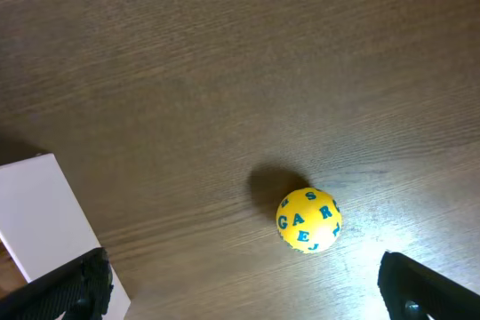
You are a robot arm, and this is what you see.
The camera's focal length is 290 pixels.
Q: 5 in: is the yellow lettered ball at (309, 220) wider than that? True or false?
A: false
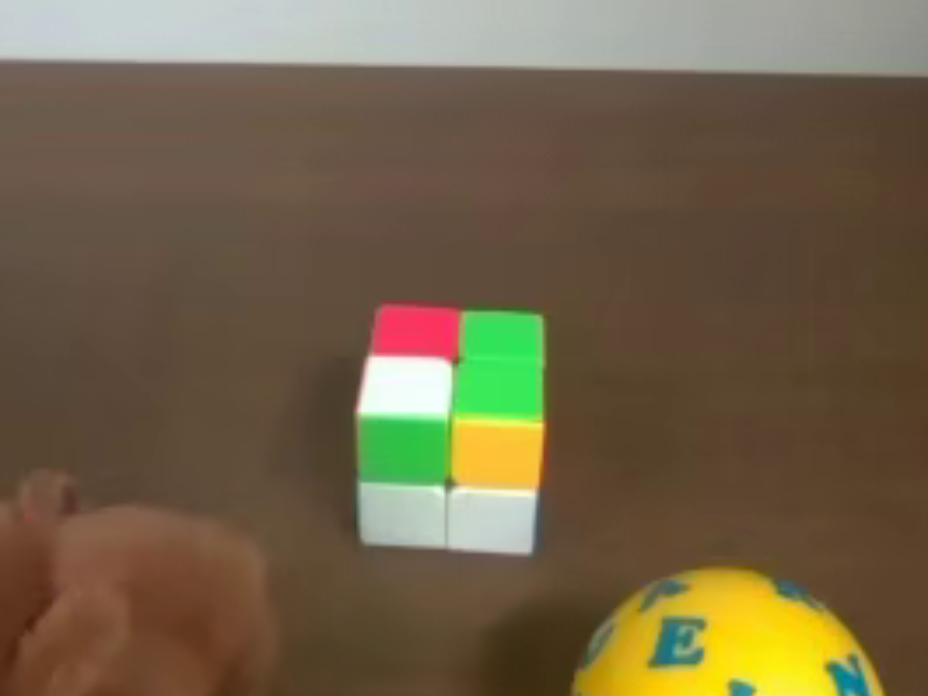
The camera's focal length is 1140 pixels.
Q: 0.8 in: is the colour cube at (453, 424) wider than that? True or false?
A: true
